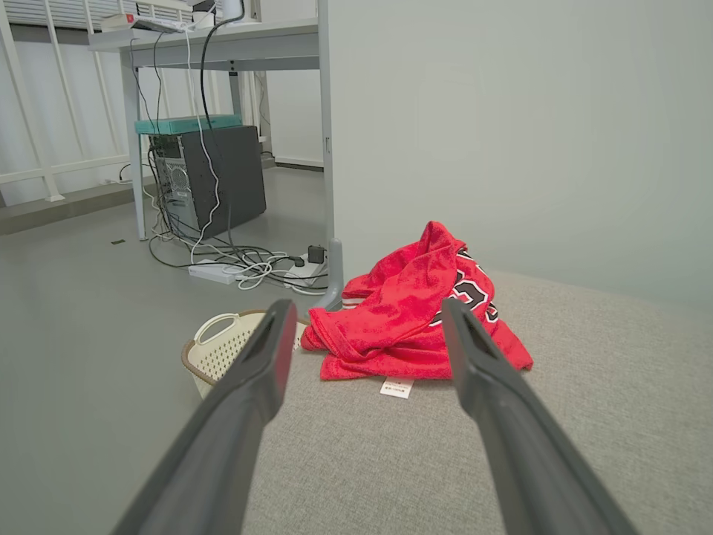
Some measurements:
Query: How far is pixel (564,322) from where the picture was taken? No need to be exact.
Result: 40 cm.
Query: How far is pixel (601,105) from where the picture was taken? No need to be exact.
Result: 63 cm.
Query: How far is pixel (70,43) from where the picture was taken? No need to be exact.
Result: 187 cm.
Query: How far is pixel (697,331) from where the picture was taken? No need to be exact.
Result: 38 cm.
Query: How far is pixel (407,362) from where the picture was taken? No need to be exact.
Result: 33 cm.
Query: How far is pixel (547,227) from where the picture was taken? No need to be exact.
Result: 75 cm.
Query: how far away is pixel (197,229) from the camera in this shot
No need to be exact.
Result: 163 cm.
